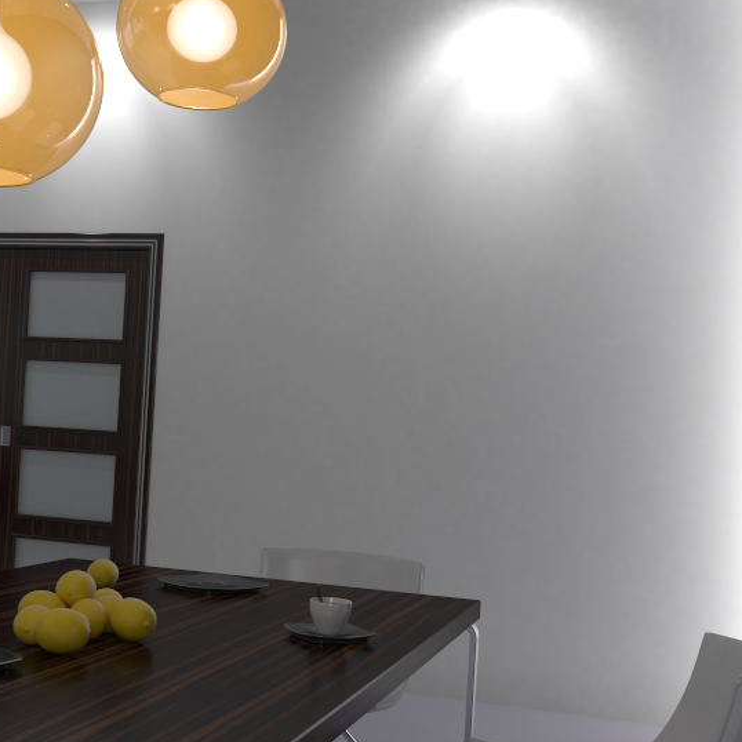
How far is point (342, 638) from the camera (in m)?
2.330
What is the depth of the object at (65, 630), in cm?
203.9
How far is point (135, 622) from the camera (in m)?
2.150
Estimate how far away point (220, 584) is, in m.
2.921
